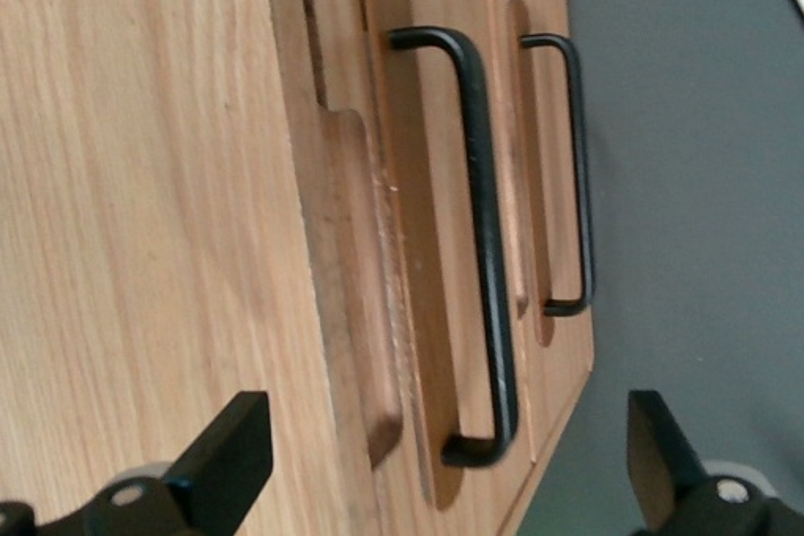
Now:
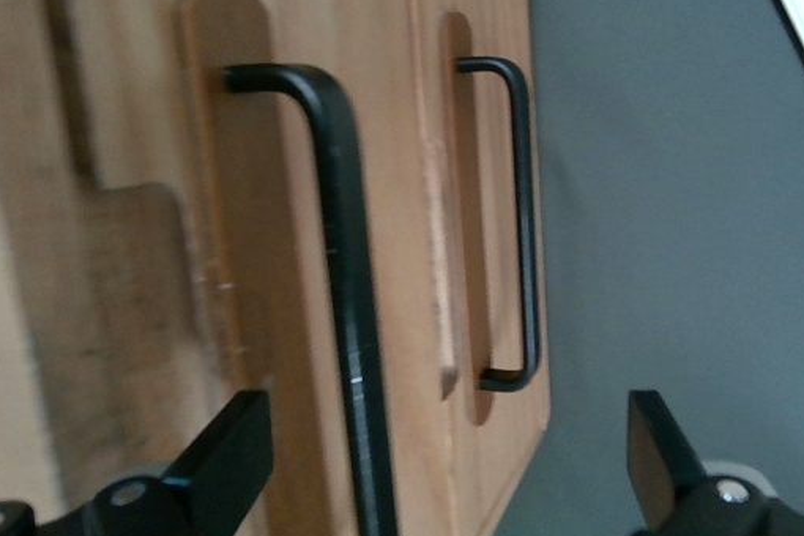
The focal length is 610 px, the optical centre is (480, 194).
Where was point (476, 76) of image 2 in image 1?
[534, 52]
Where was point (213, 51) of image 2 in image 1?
[381, 19]
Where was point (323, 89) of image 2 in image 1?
[462, 41]
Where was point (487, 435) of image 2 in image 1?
[550, 358]
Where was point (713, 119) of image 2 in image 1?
[732, 85]
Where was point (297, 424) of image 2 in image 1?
[434, 303]
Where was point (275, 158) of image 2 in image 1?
[416, 100]
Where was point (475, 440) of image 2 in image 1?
[541, 359]
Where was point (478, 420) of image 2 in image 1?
[543, 342]
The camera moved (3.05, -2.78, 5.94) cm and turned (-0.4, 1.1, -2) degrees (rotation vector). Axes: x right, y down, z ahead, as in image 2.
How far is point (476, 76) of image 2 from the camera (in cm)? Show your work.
In image 1: (534, 52)
Lens distortion: small
Corrected for the turn = (534, 52) rotated by (0.4, -1.1, 2) degrees = (527, 50)
Disparity in x = 527 - 476 = 51 px
Pixels from centre = 527 - 480 = 47 px
Depth = (focal length * move right - pixels from centre * move ahead) / disparity = (610 * 3.05 - 47 * 5.94) / 51 = (1860.5 - 279.18) / 51 = 1581.32 / 51 = 31.0 cm
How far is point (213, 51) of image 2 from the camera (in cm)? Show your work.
In image 1: (381, 19)
Lens distortion: small
Corrected for the turn = (381, 19) rotated by (0.4, -1.1, 2) degrees = (375, 10)
Disparity in x = 375 - 213 = 162 px
Pixels from centre = 375 - 480 = -105 px
Depth = (focal length * move right - pixels from centre * move ahead) / disparity = (610 * 3.05 - (-105) * 5.94) / 162 = (1860.5 - (-623.7)) / 162 = 2484.2 / 162 = 15.3 cm
